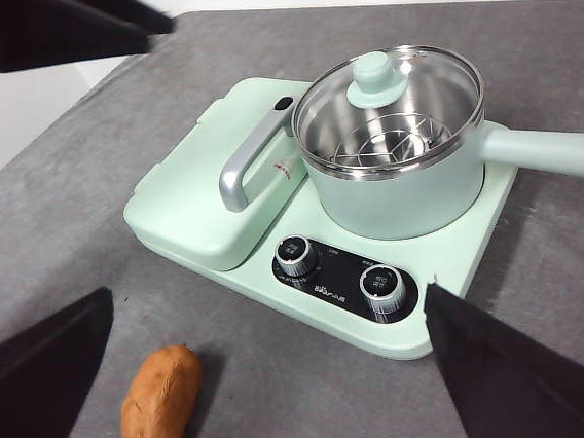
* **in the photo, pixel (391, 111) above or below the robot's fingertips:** above
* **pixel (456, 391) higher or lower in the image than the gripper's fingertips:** lower
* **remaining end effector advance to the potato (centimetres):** 19.2
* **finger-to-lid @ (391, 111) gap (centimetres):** 30.2
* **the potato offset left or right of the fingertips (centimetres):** left: 9.2
